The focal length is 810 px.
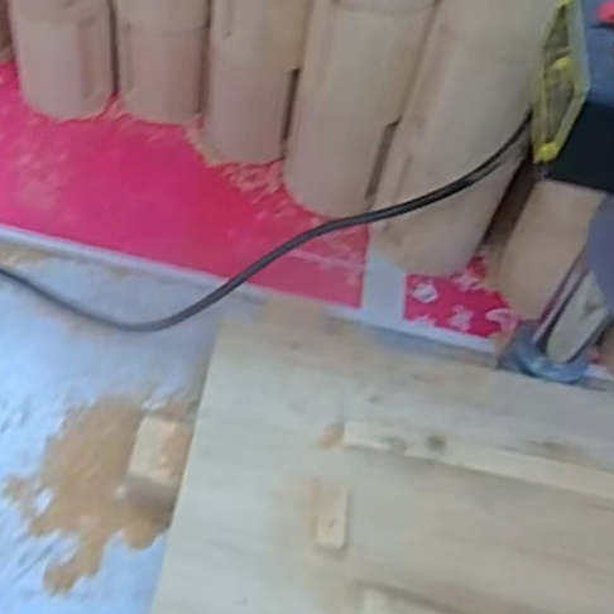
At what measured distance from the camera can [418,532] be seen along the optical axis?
47.1cm

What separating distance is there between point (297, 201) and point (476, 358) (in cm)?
17.1

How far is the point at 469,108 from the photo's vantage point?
480 mm

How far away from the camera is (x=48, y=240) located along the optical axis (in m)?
0.58

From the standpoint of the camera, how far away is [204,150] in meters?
0.64

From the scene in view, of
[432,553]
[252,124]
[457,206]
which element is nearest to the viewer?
[432,553]

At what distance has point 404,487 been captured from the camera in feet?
1.58

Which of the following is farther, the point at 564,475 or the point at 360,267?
the point at 360,267

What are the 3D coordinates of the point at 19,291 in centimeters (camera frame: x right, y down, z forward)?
(-19.9, -1.0, 55.0)

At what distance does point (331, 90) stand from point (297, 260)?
0.13 meters

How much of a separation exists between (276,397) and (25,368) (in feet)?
0.53

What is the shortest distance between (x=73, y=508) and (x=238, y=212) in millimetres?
244

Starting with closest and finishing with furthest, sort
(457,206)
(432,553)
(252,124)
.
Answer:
(432,553), (457,206), (252,124)

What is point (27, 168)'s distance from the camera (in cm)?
60.5

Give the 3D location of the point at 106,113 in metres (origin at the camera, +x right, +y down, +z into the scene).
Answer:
(-0.168, -0.162, 0.655)

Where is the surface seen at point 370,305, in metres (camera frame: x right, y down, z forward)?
(0.042, -0.004, 0.585)

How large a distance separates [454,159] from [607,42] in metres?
0.21

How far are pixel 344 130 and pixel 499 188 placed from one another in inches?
4.27

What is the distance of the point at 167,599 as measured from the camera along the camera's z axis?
0.43 metres

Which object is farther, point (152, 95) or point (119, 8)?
point (152, 95)

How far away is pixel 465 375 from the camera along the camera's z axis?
0.53 meters

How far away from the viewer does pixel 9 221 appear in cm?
57.8
